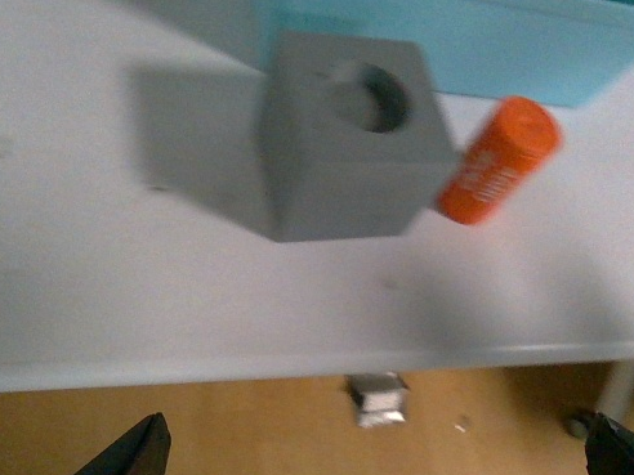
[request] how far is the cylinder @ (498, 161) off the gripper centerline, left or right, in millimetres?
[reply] 98 millimetres to the right
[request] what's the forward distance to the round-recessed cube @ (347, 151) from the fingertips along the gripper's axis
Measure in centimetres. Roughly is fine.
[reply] Approx. 18 centimetres
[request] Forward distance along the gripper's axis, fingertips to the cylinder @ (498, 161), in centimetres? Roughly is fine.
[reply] Approx. 23 centimetres
